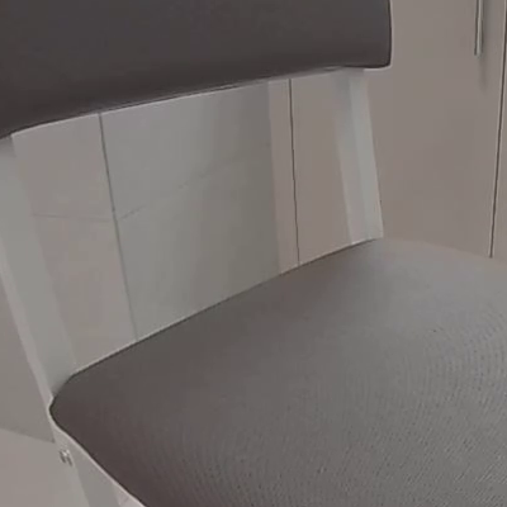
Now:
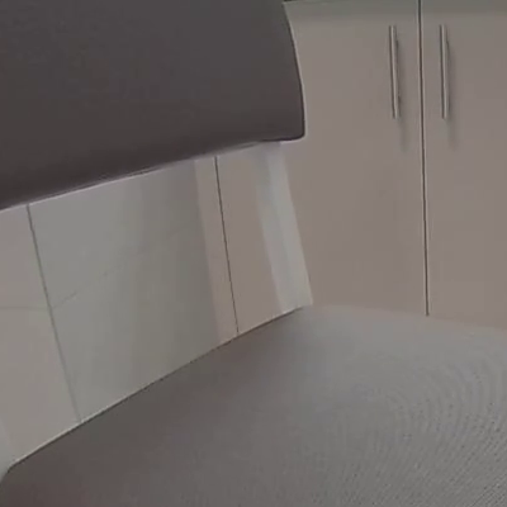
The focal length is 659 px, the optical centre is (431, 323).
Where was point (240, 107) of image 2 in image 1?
[325, 28]
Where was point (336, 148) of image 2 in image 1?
[417, 82]
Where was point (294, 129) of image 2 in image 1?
[379, 57]
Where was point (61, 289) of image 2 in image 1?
[128, 203]
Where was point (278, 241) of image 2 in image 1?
[353, 170]
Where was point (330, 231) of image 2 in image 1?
[400, 166]
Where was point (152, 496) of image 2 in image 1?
[213, 417]
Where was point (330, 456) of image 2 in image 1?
[396, 393]
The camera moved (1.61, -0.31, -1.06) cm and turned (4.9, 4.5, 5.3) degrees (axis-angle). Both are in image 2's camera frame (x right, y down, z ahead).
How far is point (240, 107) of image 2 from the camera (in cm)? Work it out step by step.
Same point in image 1: (325, 28)
Lens distortion: too large to triangulate
Depth ≈ 54.4 cm
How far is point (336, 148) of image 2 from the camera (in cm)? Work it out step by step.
Same point in image 1: (417, 82)
Lens distortion: too large to triangulate
Depth ≈ 110.5 cm
